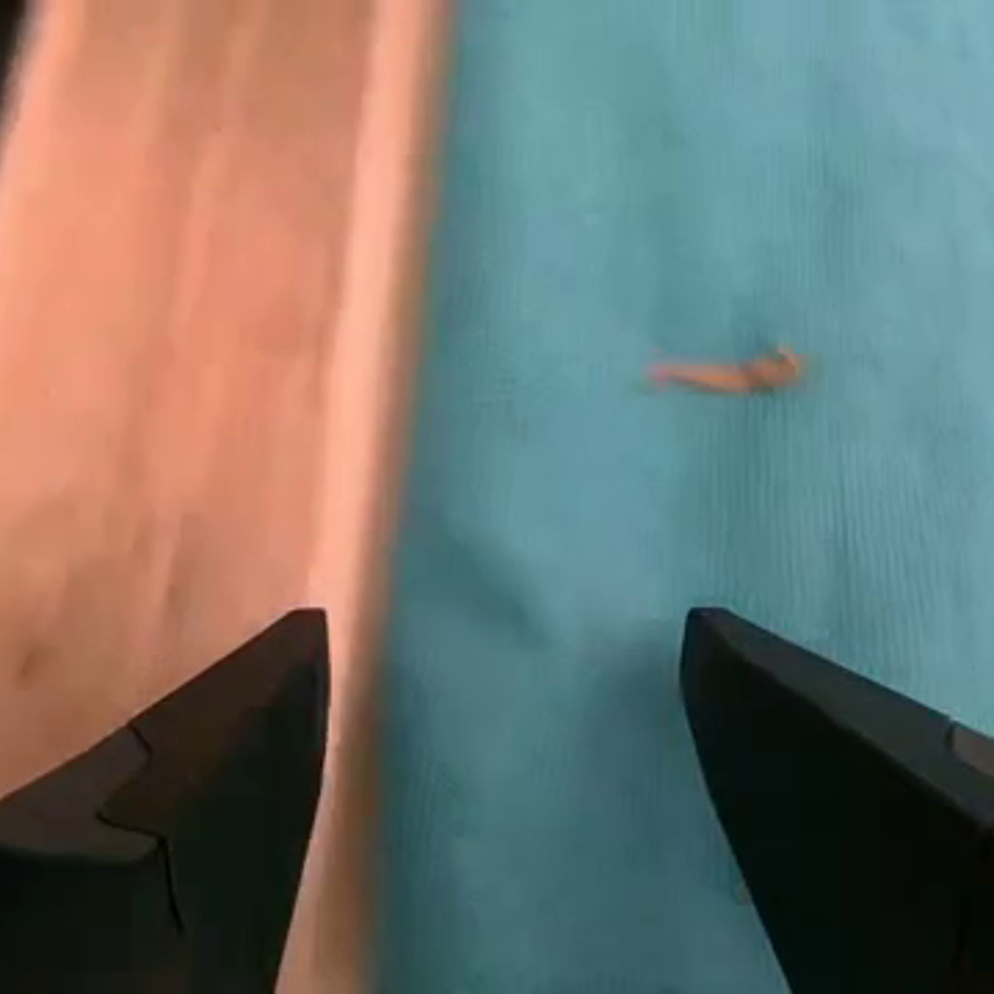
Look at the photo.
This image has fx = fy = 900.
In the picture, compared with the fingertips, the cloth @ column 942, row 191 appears higher.
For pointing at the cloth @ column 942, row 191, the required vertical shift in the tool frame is up.
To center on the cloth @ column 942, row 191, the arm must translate right.
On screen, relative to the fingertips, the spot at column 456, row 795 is lower.
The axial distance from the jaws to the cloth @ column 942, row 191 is 0.084 m.
